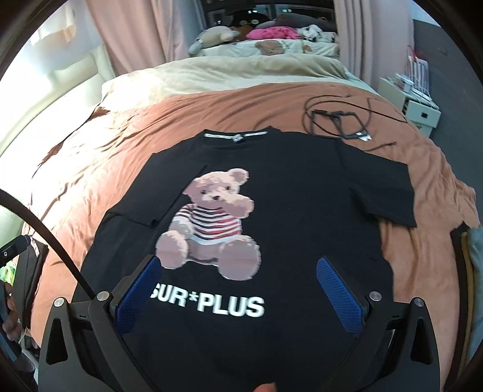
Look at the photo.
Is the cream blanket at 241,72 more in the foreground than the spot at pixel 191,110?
No
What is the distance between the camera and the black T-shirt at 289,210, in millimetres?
311 mm
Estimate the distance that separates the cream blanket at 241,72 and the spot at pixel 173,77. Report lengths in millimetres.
327 mm
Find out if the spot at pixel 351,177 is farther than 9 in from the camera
Yes
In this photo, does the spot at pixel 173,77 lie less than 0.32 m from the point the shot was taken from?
No
